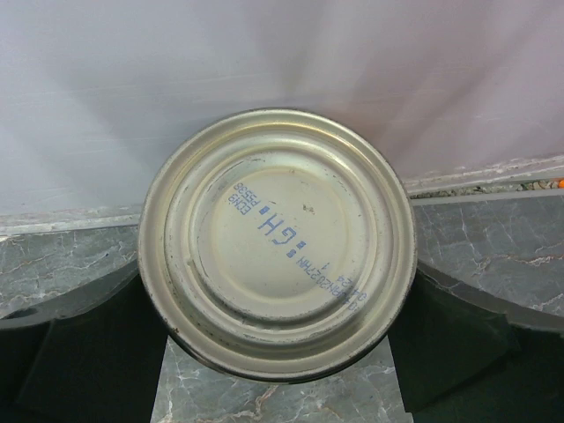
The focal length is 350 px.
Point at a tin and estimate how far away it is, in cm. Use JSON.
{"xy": [277, 229], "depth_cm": 10.1}
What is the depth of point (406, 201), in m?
0.103
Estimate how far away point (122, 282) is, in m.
0.098
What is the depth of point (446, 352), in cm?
8.6
